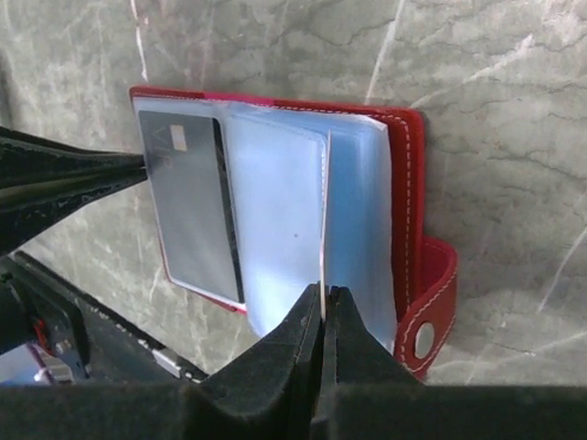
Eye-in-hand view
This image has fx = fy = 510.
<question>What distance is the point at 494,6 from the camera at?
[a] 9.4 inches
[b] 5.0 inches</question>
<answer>[b] 5.0 inches</answer>
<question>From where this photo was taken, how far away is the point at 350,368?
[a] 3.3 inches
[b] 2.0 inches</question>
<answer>[a] 3.3 inches</answer>
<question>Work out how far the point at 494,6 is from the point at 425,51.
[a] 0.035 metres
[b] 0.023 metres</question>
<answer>[b] 0.023 metres</answer>
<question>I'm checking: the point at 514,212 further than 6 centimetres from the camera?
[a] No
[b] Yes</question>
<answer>[b] Yes</answer>
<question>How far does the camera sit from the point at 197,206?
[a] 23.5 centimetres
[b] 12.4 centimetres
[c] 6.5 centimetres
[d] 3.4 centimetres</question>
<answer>[a] 23.5 centimetres</answer>
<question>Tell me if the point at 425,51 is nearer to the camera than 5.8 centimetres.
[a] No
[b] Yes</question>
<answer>[a] No</answer>
